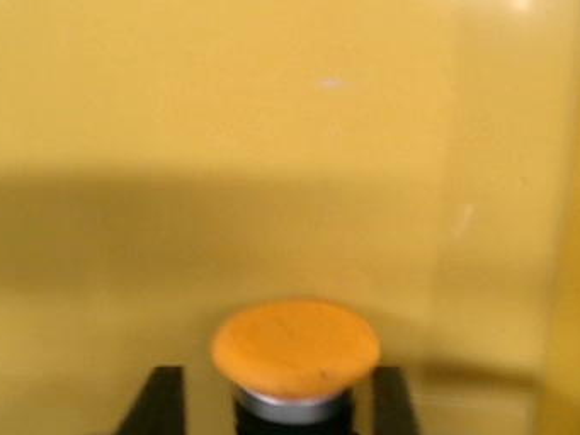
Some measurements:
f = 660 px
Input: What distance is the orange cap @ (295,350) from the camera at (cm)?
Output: About 15.5cm.
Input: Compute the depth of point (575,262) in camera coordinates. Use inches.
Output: I'd say 6.5in.
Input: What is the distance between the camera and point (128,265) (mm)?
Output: The camera is 179mm from point (128,265).
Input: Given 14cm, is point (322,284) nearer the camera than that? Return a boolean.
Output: false
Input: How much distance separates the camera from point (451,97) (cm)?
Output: 16.2cm from the camera.
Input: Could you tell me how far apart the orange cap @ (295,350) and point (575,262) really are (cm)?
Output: The distance is about 7.5cm.
